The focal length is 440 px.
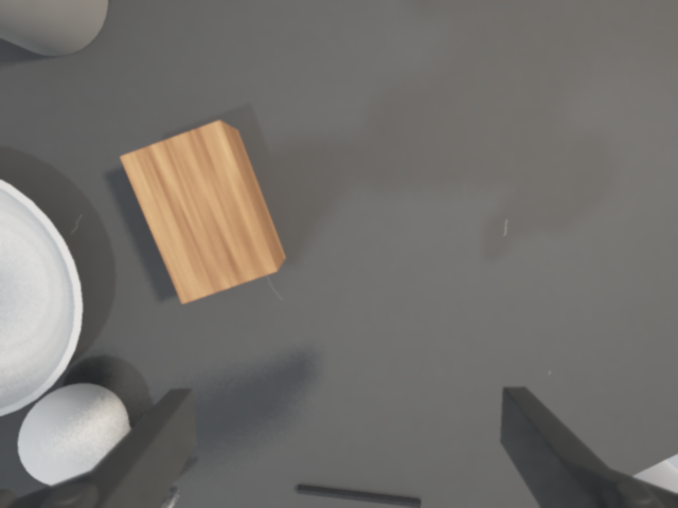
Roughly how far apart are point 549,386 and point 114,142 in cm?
23.8

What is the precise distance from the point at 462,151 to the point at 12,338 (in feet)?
0.748

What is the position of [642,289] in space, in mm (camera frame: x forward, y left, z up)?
(214, -146, -17)

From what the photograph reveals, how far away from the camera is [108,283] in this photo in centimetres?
21.1

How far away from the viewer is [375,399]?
222 millimetres

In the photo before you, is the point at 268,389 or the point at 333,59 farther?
the point at 268,389

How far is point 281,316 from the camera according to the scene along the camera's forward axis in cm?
21.4

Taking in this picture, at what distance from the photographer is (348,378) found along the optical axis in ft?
0.721

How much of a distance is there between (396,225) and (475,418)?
0.106 metres

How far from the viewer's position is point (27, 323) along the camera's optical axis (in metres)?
0.209

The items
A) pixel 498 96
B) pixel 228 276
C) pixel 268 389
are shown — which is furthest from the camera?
pixel 268 389

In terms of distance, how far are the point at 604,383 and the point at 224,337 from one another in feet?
0.623

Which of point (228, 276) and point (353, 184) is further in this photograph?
point (353, 184)

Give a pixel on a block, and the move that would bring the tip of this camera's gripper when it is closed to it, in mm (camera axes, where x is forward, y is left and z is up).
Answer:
[204,210], offset (56, 54, 60)

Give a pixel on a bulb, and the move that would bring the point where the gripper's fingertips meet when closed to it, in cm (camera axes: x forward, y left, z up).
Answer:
[74, 433], offset (6.5, 11.0, -3.1)

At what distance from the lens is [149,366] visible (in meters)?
0.218

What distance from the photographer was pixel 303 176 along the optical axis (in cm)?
20.4

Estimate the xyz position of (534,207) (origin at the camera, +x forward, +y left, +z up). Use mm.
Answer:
(207, -91, 21)

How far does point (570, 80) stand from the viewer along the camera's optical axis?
0.199 m
